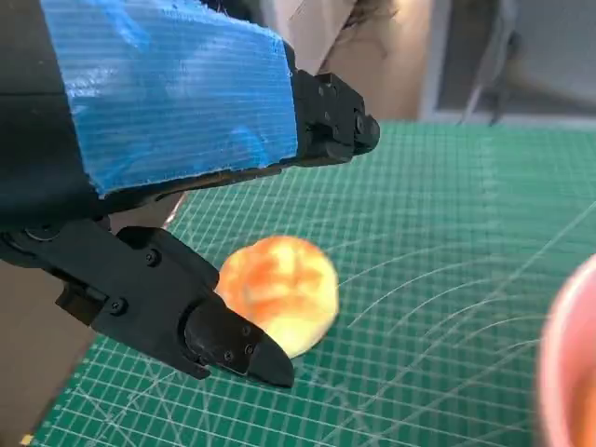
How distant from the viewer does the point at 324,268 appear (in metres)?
0.219

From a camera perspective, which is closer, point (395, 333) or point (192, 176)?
point (192, 176)

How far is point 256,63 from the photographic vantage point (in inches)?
3.07

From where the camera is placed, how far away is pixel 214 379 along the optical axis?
22.2 cm

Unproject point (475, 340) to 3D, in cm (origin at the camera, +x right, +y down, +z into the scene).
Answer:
(10.7, 6.9, 21.7)

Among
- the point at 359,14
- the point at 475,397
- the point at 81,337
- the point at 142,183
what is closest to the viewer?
the point at 142,183

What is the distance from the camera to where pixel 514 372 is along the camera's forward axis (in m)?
0.202

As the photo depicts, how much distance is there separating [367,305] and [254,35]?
0.647ft

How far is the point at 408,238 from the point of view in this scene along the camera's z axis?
0.899 ft

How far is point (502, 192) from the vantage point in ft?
0.963

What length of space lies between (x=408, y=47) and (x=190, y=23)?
2.185m

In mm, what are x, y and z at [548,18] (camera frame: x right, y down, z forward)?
(526, -435, 757)

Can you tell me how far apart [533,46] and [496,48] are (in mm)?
88

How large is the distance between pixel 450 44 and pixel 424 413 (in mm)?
1040

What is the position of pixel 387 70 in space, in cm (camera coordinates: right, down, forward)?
(45.0, -76.9, 179.7)

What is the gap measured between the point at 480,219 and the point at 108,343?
0.284 meters

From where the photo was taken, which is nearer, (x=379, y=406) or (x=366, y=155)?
(x=379, y=406)

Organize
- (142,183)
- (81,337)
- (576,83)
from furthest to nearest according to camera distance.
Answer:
(576,83), (81,337), (142,183)

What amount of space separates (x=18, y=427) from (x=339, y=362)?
21.2 centimetres

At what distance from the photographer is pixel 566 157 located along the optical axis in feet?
1.017

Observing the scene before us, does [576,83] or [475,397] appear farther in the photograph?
[576,83]

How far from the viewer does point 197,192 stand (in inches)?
13.54

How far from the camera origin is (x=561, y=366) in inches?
4.80
